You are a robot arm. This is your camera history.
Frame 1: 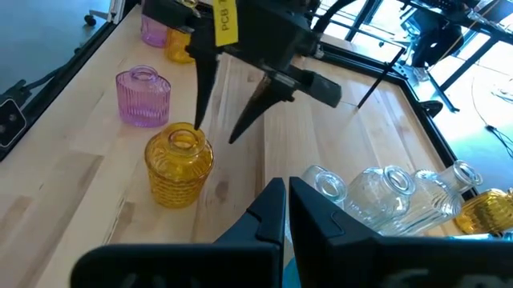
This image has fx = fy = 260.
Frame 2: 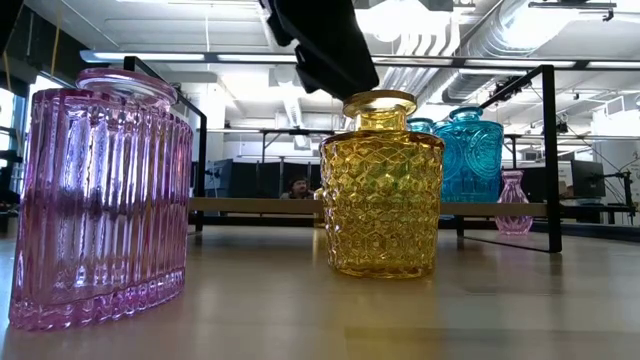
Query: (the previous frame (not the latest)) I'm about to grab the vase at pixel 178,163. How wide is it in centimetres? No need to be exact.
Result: 7 cm
